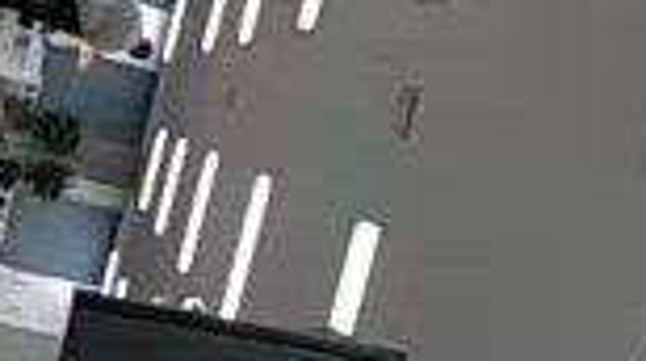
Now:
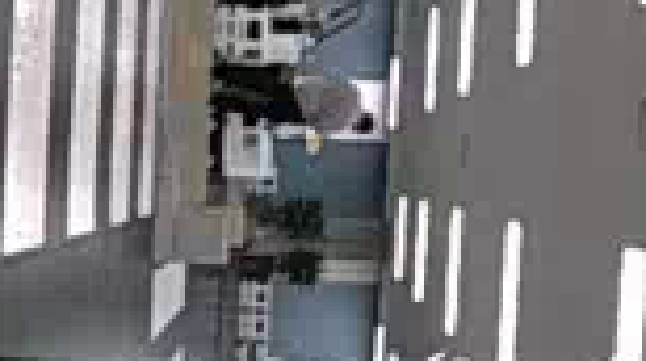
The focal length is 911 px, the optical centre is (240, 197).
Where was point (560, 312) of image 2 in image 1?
[289, 268]
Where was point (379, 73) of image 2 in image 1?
[165, 3]
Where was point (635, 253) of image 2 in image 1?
[369, 227]
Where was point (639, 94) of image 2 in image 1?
[402, 82]
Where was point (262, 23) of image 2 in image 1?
out of view
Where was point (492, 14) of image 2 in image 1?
out of view
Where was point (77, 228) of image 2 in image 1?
out of view
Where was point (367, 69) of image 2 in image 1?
out of view
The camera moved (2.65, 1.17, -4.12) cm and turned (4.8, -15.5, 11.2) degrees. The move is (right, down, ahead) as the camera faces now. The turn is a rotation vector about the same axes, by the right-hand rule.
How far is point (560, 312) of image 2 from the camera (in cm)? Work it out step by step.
Same point in image 1: (289, 268)
Lens distortion: small
With the camera's turn undone = (289, 268) rotated by (-4.8, 15.5, -11.2) degrees = (568, 315)
Shift in x = 568 - 560 = 8 px, too small to triangulate
Depth ~ 532.8 cm
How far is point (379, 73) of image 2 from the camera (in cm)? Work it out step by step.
Same point in image 1: (165, 3)
Lens distortion: small
With the camera's turn undone = (165, 3) rotated by (-4.8, 15.5, -11.2) degrees = (382, 74)
Shift in x = 382 - 379 = 3 px, too small to triangulate
Depth ~ 1209.5 cm
